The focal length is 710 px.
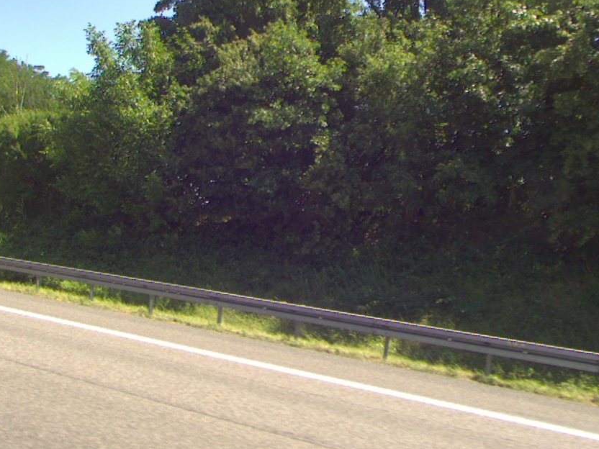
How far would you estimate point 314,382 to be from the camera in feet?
32.1

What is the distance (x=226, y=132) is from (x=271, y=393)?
1425 cm

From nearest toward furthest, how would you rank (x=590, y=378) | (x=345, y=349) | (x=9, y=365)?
(x=9, y=365), (x=590, y=378), (x=345, y=349)

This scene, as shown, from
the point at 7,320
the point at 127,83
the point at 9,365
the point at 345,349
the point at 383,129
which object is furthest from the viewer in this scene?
the point at 127,83

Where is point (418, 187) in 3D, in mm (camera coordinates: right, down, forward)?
(3110, -927, 18911)

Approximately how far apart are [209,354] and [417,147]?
1036 centimetres

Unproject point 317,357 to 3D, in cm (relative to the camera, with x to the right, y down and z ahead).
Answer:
(32, 230, 1267)

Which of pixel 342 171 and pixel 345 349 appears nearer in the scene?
pixel 345 349

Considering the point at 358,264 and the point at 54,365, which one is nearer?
the point at 54,365

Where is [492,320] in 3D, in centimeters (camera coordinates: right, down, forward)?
(459, 221, 1712)

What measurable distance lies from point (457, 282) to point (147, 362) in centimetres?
1113

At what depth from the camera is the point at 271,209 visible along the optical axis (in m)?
20.6

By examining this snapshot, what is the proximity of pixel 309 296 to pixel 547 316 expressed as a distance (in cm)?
597

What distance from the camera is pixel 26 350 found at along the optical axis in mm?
9185

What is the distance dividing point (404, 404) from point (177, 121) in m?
15.3

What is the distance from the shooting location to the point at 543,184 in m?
21.2

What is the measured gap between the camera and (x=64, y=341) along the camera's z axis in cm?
1035

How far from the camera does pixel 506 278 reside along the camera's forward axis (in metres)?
18.0

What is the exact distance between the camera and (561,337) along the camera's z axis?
1603 centimetres

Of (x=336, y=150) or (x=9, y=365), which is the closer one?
(x=9, y=365)

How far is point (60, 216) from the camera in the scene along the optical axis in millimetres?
27108

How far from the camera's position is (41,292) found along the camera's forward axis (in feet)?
60.3

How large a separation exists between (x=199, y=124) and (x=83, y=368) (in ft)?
47.3
